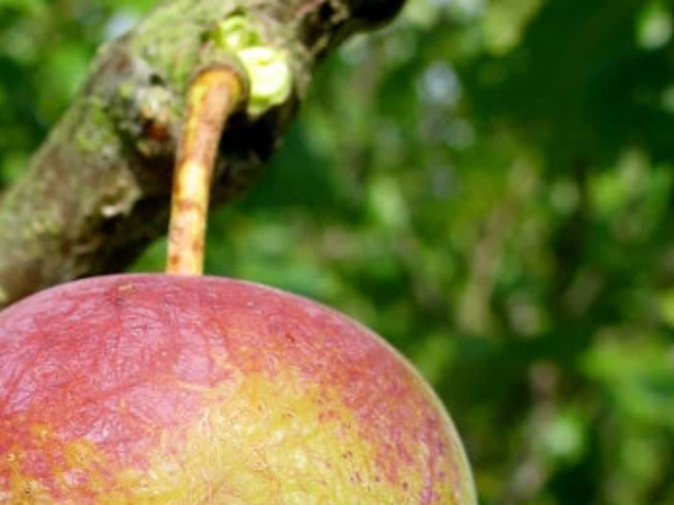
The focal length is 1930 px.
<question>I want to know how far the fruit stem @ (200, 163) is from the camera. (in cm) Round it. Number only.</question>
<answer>14</answer>
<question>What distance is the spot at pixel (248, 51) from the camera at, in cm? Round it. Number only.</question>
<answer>14</answer>
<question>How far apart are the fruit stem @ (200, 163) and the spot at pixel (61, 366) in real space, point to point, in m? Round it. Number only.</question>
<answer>0.02</answer>
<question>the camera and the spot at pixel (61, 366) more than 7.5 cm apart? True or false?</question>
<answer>true</answer>
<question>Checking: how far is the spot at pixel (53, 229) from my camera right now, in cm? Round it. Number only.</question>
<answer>14</answer>
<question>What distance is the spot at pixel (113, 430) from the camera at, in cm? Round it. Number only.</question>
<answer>12</answer>
